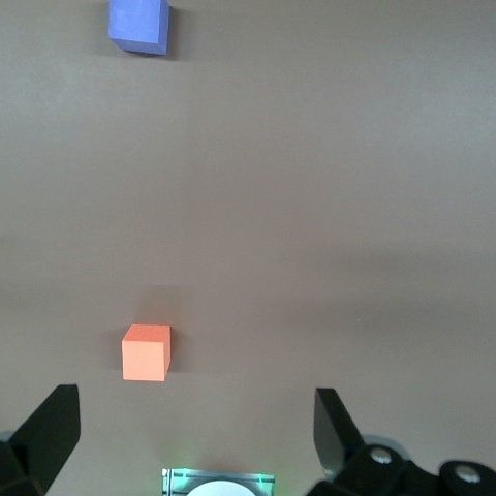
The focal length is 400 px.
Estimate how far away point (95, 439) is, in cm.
68.0
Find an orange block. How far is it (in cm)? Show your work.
Location: (147, 343)
Edges: (146, 324), (146, 380)
Span in pixels = 380 - 324 = 56 px
True span ≈ 8.2 cm
Distance from the camera = focal length · true span / span in pixels = 400 · 8.2 / 56 = 58.6 cm
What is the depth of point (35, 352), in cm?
64.0
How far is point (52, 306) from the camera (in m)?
0.62
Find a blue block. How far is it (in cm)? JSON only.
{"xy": [137, 21], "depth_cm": 46.9}
